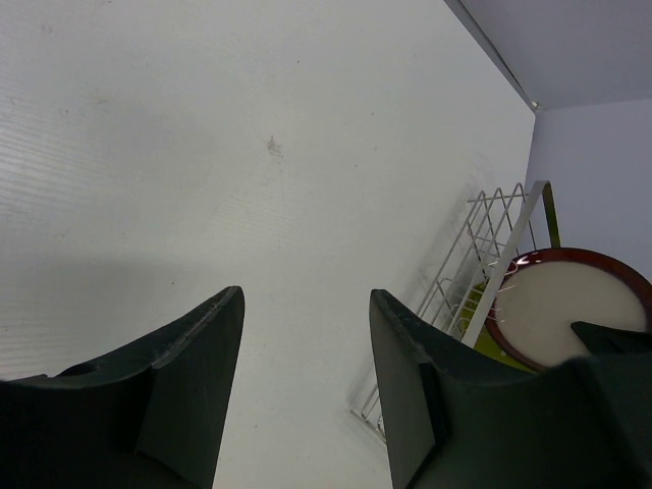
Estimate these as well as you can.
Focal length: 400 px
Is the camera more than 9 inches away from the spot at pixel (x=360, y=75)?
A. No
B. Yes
B
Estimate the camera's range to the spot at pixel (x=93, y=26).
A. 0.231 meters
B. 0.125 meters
A
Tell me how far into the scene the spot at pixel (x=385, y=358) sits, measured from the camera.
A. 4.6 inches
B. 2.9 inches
A
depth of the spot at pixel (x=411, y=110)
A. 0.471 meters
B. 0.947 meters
A
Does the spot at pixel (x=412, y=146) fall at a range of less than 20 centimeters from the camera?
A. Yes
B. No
B
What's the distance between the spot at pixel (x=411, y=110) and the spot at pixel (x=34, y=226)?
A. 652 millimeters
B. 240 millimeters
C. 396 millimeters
C
